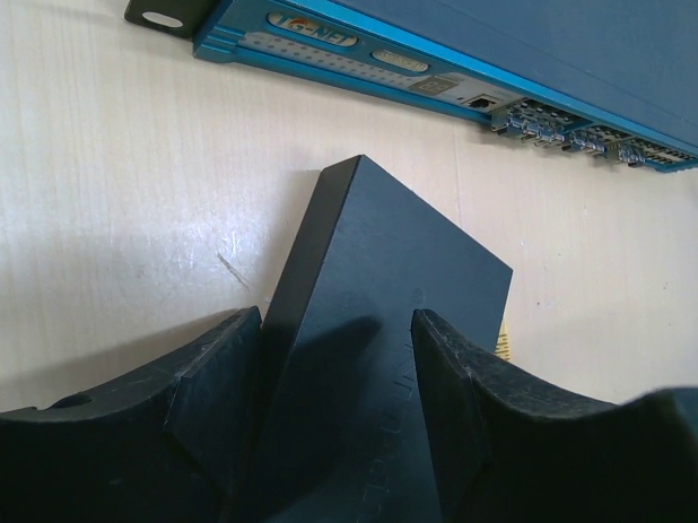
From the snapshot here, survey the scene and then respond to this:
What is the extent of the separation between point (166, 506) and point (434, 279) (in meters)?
0.118

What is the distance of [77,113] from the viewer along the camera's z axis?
12.3 centimetres

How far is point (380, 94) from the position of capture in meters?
0.188

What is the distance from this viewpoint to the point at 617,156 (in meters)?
0.299

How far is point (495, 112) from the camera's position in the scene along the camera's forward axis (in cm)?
22.1

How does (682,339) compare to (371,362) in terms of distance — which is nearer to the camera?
(371,362)

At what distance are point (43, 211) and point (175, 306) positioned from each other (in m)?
0.043

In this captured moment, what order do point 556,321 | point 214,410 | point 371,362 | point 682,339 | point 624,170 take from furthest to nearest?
point 682,339 > point 624,170 > point 556,321 > point 371,362 > point 214,410

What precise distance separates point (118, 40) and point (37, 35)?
20mm

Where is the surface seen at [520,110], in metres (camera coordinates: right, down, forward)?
(0.085, -0.075, 0.219)

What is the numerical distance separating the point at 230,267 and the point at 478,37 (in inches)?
4.93

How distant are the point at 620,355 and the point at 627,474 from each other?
341mm

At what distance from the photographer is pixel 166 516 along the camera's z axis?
7.7cm

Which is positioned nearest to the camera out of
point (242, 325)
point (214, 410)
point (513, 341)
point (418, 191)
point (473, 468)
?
point (473, 468)

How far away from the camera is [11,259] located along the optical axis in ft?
0.370

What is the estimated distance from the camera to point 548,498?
5.4 centimetres

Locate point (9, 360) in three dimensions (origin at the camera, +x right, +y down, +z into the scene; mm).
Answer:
(-86, 25, 111)

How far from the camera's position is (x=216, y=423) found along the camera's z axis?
102mm

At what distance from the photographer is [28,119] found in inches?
4.59

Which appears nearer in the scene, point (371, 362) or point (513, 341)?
point (371, 362)

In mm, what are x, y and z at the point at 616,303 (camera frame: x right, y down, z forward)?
(199, 31, 324)

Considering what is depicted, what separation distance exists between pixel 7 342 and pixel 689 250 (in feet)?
1.749

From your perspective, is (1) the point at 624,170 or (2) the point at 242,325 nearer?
(2) the point at 242,325
